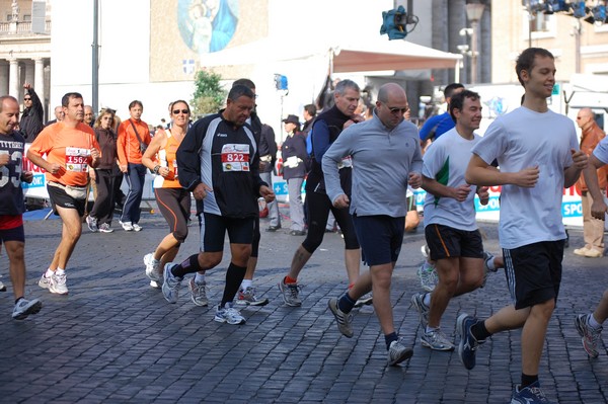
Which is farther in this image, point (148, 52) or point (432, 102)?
point (148, 52)

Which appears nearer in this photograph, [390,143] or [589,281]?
[390,143]

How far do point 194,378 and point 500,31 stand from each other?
42.8m

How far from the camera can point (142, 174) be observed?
59.4 feet

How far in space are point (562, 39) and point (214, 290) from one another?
37087mm

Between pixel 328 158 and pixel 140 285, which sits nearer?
pixel 328 158

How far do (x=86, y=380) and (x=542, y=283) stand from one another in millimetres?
2677

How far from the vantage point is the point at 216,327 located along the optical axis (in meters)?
8.86

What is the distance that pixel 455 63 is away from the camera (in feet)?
78.5

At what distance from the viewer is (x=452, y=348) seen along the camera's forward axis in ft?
26.1

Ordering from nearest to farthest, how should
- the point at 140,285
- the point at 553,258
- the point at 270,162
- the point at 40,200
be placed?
the point at 553,258, the point at 140,285, the point at 270,162, the point at 40,200

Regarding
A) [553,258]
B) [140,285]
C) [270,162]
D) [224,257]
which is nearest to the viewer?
[553,258]

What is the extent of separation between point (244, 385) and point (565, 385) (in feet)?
6.05

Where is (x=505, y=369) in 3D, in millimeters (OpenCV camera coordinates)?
(1241, 1032, 7297)

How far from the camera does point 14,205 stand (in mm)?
9242

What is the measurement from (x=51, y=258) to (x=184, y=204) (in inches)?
131

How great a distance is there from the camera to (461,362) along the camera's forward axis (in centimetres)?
729

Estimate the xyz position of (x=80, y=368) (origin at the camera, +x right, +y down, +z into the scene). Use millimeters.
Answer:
(-1368, 1017, 7238)

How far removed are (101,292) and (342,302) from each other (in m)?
3.44

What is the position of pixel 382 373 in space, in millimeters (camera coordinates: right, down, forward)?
(476, 1037, 7160)

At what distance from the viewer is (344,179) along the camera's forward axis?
9.86 metres

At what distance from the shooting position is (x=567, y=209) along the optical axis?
61.3 ft

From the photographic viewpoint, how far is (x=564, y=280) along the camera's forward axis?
1238cm
